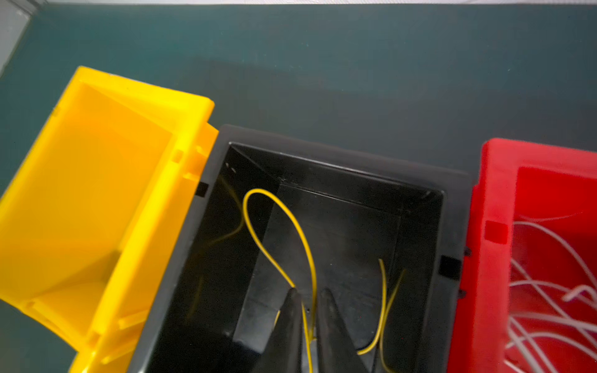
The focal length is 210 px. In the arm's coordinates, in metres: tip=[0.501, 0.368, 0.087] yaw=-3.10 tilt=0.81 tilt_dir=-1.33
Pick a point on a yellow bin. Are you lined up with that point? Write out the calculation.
Yellow bin: at (98, 196)
Spot straight below the gripper: (324, 285)
Gap right in the picture ≈ -0.180 m
Gap up in the picture ≈ 0.061 m
Picture right, in the arm's axes = (cos(yaw), sin(yaw)) = (cos(-3.10), sin(-3.10)) = (-0.999, -0.042)
Picture up, in the arm's axes = (-sin(yaw), cos(yaw)) = (0.042, -0.999)
Move = gap right · picture right + gap up · picture up = -0.180 · (-0.999, -0.042) + 0.061 · (0.042, -0.999) = (0.182, -0.053) m
New position = tip + move = (0.501, 0.368) + (0.182, -0.053) = (0.683, 0.315) m
Distance to move = √(0.182² + (-0.053)²) = 0.190 m
Lined up (within 0.02 m)? 0.190 ≥ 0.02, so no
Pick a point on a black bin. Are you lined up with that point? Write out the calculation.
Black bin: at (347, 210)
Spot straight below the gripper: (324, 285)
Gap right in the picture ≈ 0.018 m
Gap up in the picture ≈ 0.050 m
Picture right, in the arm's axes = (cos(yaw), sin(yaw)) = (cos(-3.10), sin(-3.10)) = (-0.999, -0.042)
Picture up, in the arm's axes = (-sin(yaw), cos(yaw)) = (0.042, -0.999)
Move = gap right · picture right + gap up · picture up = 0.018 · (-0.999, -0.042) + 0.050 · (0.042, -0.999) = (-0.016, -0.051) m
New position = tip + move = (0.501, 0.368) + (-0.016, -0.051) = (0.485, 0.317) m
Distance to move = √((-0.016)² + (-0.051)²) = 0.053 m
Lined up (within 0.02 m)? 0.053 ≥ 0.02, so no
